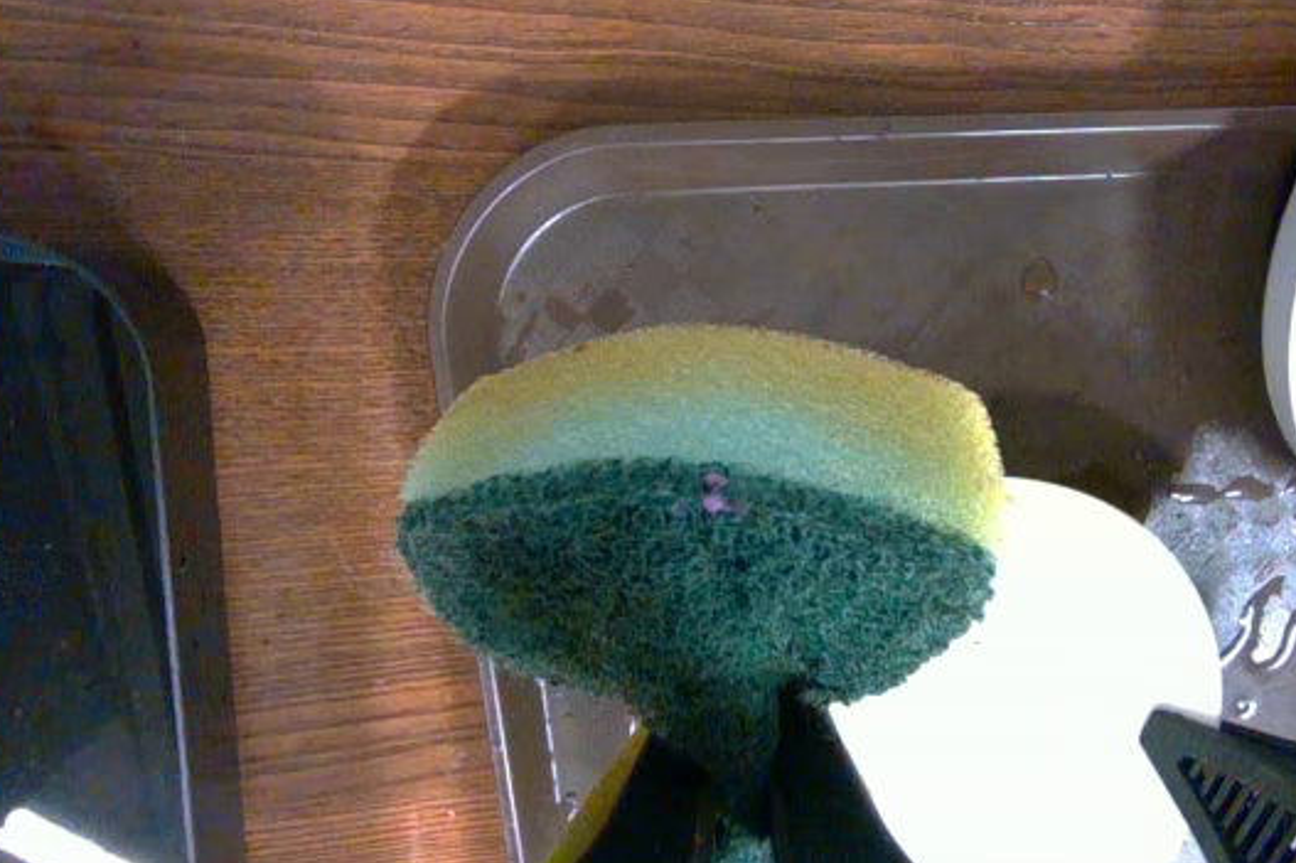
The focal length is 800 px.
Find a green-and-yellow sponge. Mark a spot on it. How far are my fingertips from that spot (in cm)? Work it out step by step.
Where the fingertips would meet: at (745, 715), depth ≈ 9.5 cm
Green-and-yellow sponge: at (704, 515), depth ≈ 6.5 cm
Forward = object depth - fingertip depth = 6.5 - 9.5 = -3.0 cm
Right of the fingertips ≈ -0.3 cm
Down from the fingertips ≈ -2.7 cm
Distance = √(forward² + right² + down²) = √((-3.0)² + (-0.3)² + (-2.7)²) = 4.0 cm
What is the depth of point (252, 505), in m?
0.202
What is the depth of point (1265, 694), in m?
0.284
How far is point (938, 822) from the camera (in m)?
0.261
